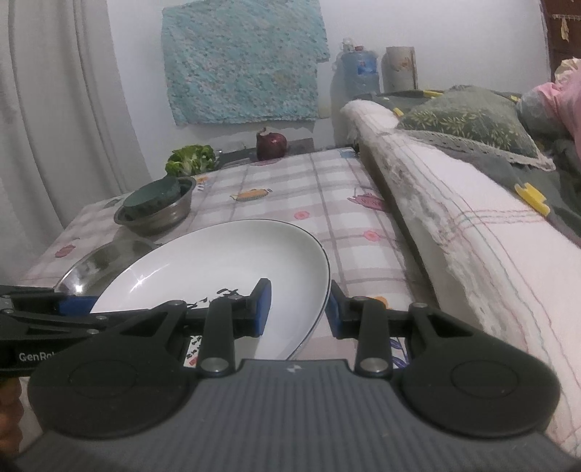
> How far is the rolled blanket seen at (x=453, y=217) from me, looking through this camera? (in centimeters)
approximately 23.2 cm
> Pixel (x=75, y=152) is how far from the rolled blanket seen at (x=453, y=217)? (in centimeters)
approximately 193.1 cm
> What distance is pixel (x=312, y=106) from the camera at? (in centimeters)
approximately 200.3 cm
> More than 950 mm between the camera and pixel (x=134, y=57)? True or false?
true
